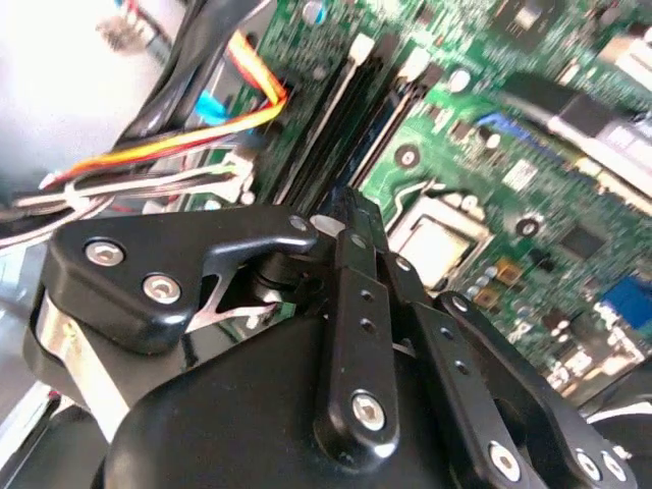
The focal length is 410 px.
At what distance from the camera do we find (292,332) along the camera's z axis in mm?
84

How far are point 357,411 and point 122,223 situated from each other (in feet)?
0.195

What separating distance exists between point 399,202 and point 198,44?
11.9cm

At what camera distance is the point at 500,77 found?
16.9 centimetres

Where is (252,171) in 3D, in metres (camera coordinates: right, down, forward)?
(-0.033, -0.032, 0.183)

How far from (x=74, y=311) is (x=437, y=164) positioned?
0.160m

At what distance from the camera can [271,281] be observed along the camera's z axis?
114 millimetres

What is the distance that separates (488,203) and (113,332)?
17.8cm

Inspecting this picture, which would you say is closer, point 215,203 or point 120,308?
point 120,308

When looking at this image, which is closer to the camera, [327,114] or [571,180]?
[327,114]

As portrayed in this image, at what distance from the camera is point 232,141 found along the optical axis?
0.145m

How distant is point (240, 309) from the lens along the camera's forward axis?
0.109m

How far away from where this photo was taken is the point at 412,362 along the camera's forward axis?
0.300 ft

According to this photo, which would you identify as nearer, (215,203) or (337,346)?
(337,346)

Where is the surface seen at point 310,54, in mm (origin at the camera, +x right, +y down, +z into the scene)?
(-6, -77, 165)

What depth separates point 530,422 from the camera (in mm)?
93

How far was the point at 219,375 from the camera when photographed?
0.220 ft

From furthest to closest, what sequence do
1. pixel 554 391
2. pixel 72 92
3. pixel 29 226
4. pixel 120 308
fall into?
pixel 72 92 → pixel 29 226 → pixel 554 391 → pixel 120 308

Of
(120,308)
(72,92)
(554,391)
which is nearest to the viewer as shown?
(120,308)

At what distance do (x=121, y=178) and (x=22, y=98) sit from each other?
0.099m

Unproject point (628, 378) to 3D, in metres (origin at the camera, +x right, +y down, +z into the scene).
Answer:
(0.140, 0.063, 0.184)

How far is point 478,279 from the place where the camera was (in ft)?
0.704
